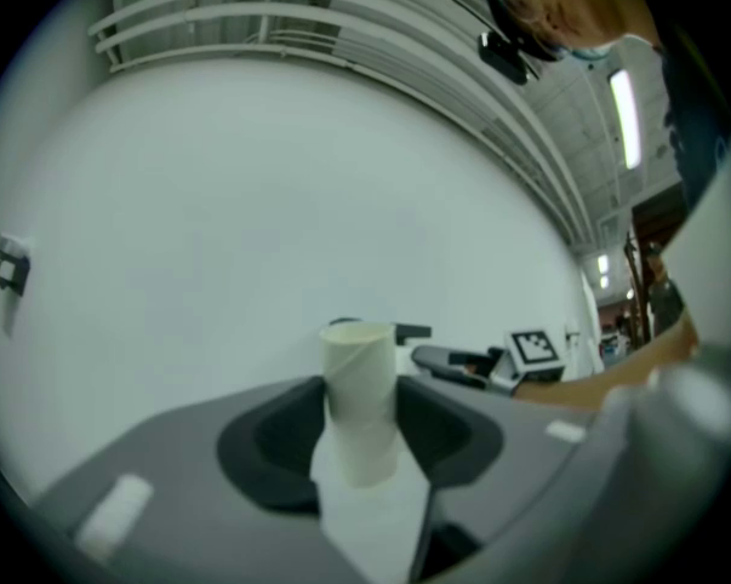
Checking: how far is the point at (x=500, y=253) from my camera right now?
68.1 cm
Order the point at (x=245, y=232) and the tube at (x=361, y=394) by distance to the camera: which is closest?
The tube at (x=361, y=394)
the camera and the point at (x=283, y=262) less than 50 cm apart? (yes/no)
Yes
